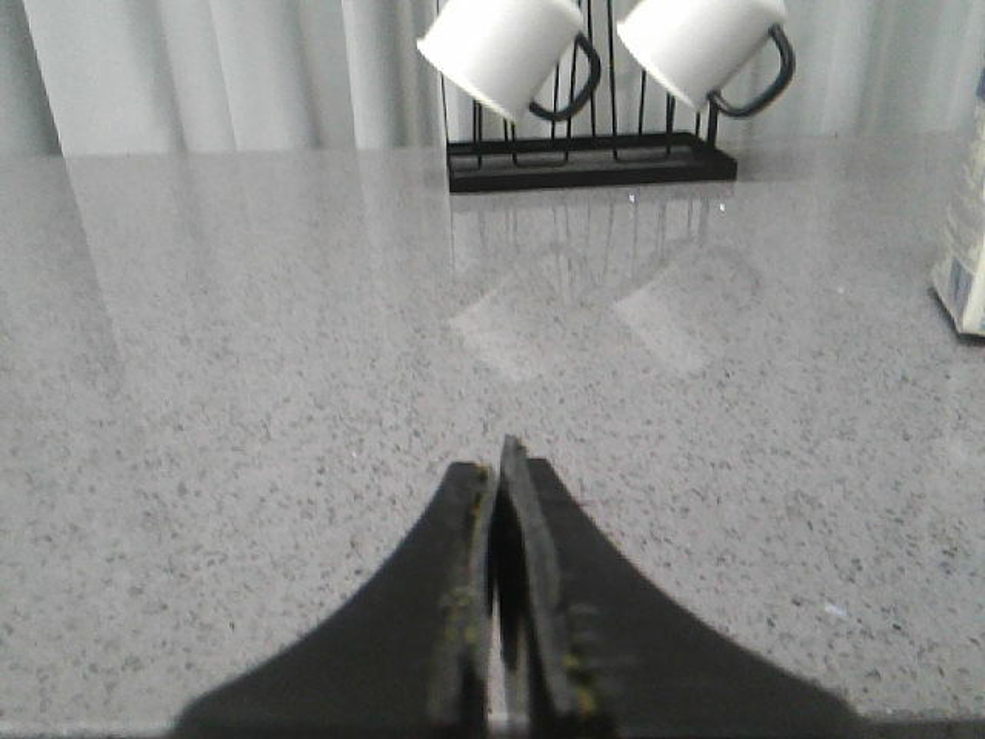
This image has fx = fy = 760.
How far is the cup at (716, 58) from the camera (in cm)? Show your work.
Real size ≈ 10.8 cm
Edge pixels: (636, 58), (794, 58)
Size in the image = 794 - 636 = 158 px
Depth = focal length · real size / size in the image = 760 · 10.8 / 158 = 51.9 cm
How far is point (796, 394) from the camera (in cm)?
29.5
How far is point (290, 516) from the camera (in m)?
0.24
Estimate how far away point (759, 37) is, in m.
0.52
